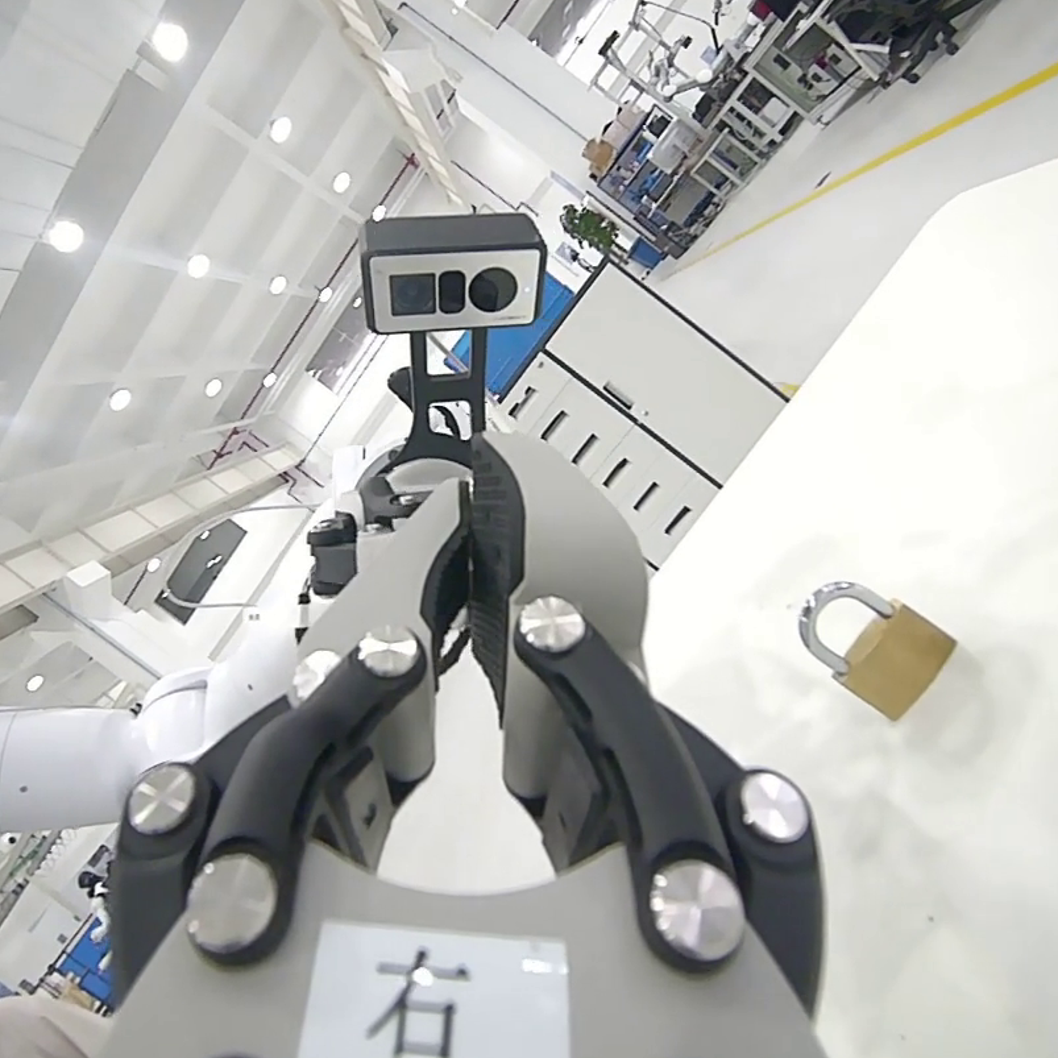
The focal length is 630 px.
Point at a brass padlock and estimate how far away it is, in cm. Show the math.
Position in the image: (896, 655)
Endpoints: (840, 681), (898, 601)
Size in the image = sqrt((898 - 840)**2 + (681 - 601)**2) = 99 px
True size ~ 4.4 cm
Depth = focal length * true size / size in the image = 630 * 4.4 / 99 = 28.0 cm
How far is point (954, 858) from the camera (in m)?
0.202
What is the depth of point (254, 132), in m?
4.605
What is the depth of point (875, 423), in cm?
41.4
